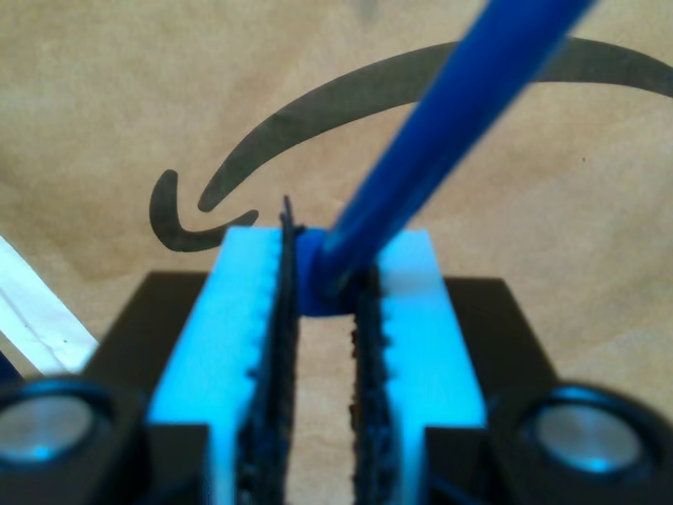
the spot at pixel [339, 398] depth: 40.8 centimetres
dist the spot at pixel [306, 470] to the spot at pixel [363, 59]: 29.5 centimetres
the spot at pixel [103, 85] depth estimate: 26.9 centimetres
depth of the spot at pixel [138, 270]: 33.9 centimetres
